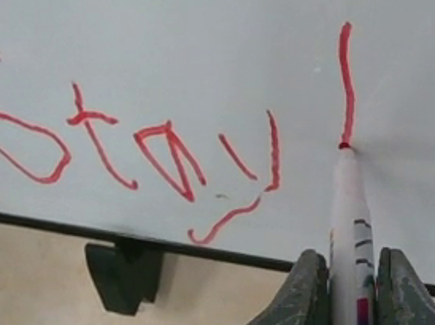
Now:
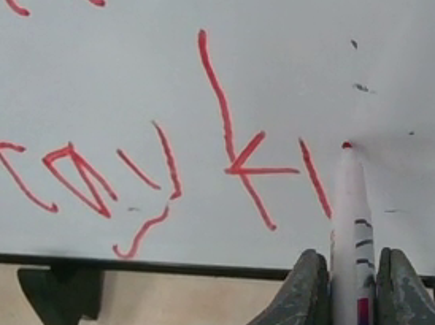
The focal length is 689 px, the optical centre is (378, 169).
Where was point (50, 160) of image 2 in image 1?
[141, 136]
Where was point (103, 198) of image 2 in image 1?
[191, 181]
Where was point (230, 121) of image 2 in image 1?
[353, 120]
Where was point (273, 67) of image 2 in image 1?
[416, 71]
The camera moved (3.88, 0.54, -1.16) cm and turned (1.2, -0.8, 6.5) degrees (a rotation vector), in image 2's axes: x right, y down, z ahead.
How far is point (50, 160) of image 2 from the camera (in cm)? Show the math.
Match in image 1: (141, 136)
Lens distortion: small
With the camera's turn undone = (141, 136) rotated by (-1.2, 0.8, -6.5) degrees = (150, 177)
Disparity in x = 150 - 50 = 100 px
Pixels from centre = 150 - 378 = -228 px
Depth = (focal length * move right - pixels from centre * move ahead) / disparity = (689 * 3.88 - (-228) * (-1.16)) / 100 = (2673.32 - 264.48) / 100 = 2408.84 / 100 = 24.1 cm
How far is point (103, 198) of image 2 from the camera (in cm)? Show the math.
Match in image 1: (191, 181)
Lens distortion: small
With the camera's turn undone = (191, 181) rotated by (-1.2, 0.8, -6.5) degrees = (204, 216)
Disparity in x = 204 - 103 = 101 px
Pixels from centre = 204 - 378 = -174 px
Depth = (focal length * move right - pixels from centre * move ahead) / disparity = (689 * 3.88 - (-174) * (-1.16)) / 101 = (2673.32 - 201.84) / 101 = 2471.48 / 101 = 24.5 cm
